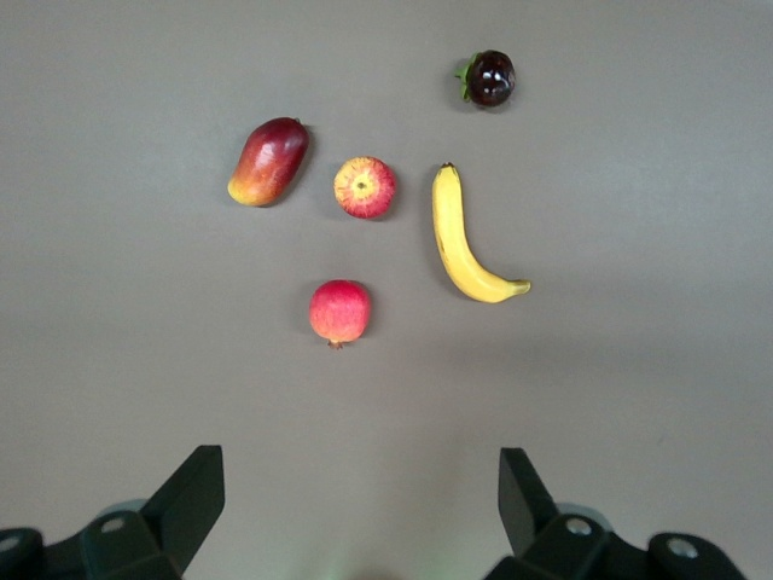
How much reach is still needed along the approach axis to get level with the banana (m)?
0.426 metres
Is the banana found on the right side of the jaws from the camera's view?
yes
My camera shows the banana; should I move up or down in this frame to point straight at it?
up
